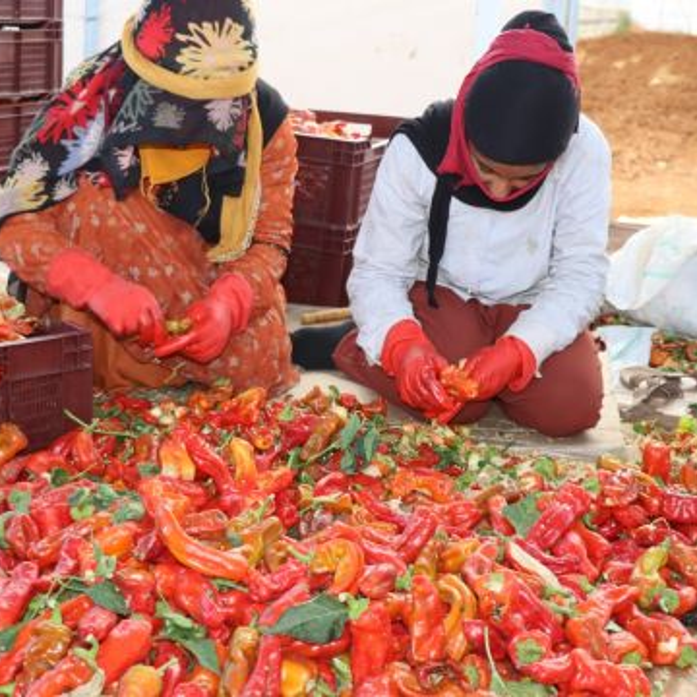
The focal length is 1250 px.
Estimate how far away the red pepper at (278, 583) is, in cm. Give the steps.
Edge pixels: (250, 595), (306, 566)
Real span ≈ 13.1 cm
Span in pixels = √((306 − 250)² + (595 − 566)²) = 63 px
Distance from the camera = focal length × real span ÷ span in pixels = 1250 × 13.1 ÷ 63 = 259.9 cm
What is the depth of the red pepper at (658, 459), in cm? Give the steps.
Edge pixels: (657, 441), (657, 479)
Real span ≈ 11.0 cm
Span in pixels = 479 − 441 = 38 px
Distance from the camera = focal length × real span ÷ span in pixels = 1250 × 11.0 ÷ 38 = 361.8 cm
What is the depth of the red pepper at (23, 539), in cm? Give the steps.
Edge pixels: (21, 514), (21, 559)
Real span ≈ 10.5 cm
Span in pixels = 559 − 514 = 45 px
Distance from the camera = focal length × real span ÷ span in pixels = 1250 × 10.5 ÷ 45 = 291.7 cm
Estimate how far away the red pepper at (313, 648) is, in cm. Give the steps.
Edge pixels: (284, 650), (349, 644)
Real span ≈ 12.9 cm
Span in pixels = √((349 − 284)² + (650 − 644)²) = 65 px
Distance from the camera = focal length × real span ÷ span in pixels = 1250 × 12.9 ÷ 65 = 248.1 cm
